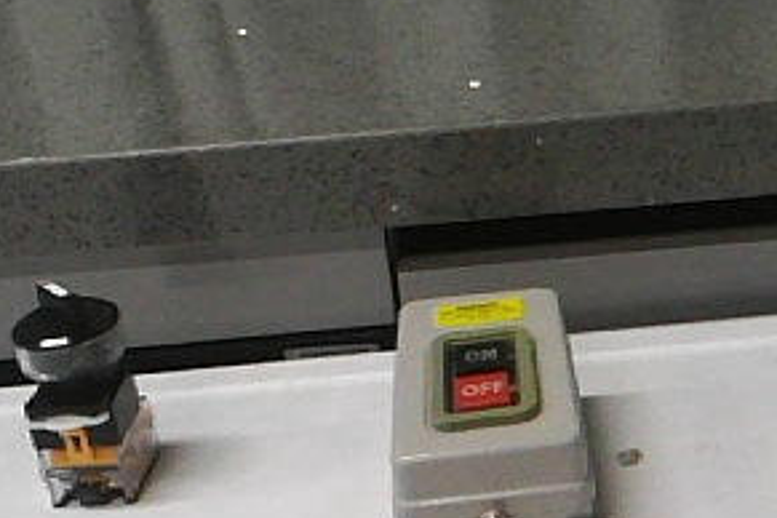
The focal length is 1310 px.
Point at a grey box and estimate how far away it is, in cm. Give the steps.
Location: (487, 428)
Endpoints: (394, 449), (584, 427)
Size in pixels = sqrt((584 - 394)^2 + (449 - 427)^2) = 191 px
Actual size ≈ 5.7 cm
Depth = focal length * actual size / size in pixels = 1310 * 5.7 / 191 = 39.1 cm
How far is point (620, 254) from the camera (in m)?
0.534
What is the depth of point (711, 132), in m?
0.502
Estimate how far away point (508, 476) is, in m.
0.385
